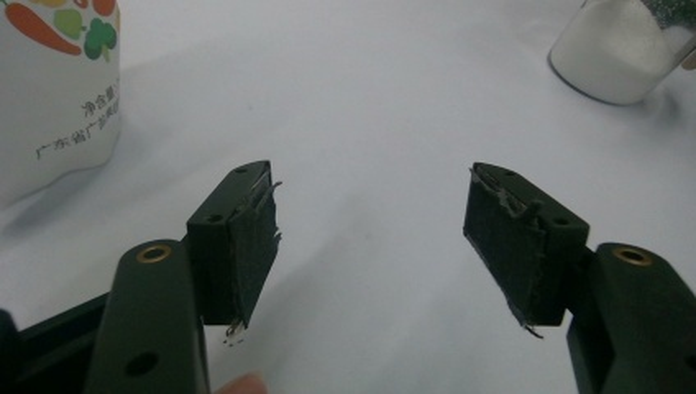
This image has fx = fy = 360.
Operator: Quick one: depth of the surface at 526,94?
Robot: 10.1 inches
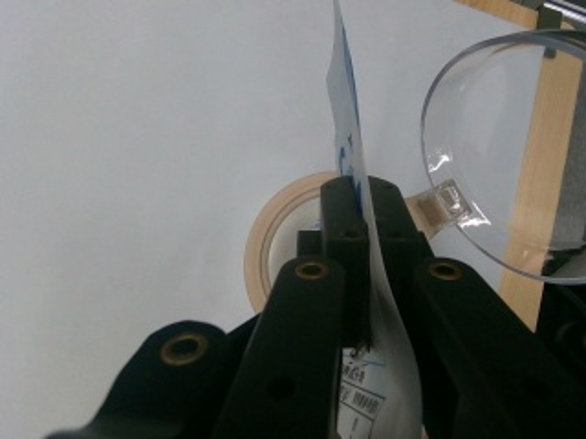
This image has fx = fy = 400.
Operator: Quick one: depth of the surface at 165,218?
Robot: 10.1 inches
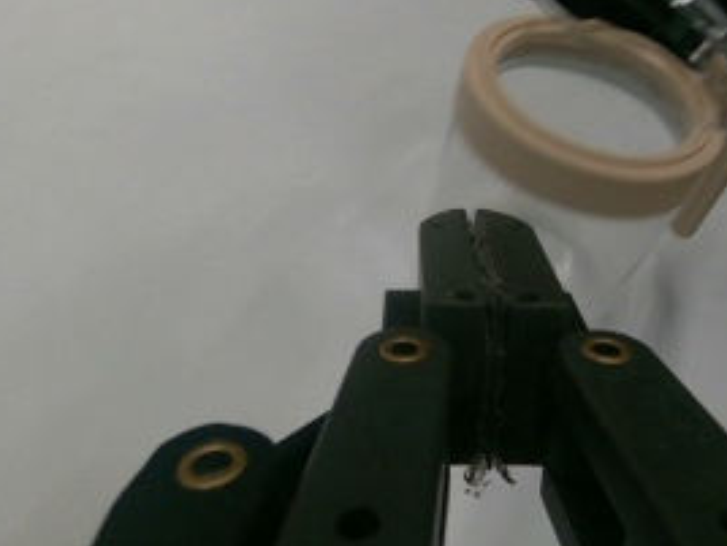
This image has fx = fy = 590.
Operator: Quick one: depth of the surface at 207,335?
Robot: 8.5 inches
